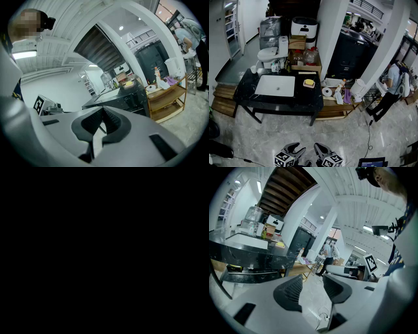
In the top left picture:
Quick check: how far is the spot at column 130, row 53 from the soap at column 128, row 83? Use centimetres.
66.9 centimetres.
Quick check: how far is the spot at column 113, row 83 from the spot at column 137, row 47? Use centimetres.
682.8 centimetres.
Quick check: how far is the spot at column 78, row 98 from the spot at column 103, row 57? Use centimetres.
244.0 centimetres.
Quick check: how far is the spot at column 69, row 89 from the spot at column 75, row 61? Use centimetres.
154.3 centimetres.
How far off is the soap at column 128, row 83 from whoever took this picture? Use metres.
0.638 metres.
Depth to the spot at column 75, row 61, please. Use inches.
93.1 inches.
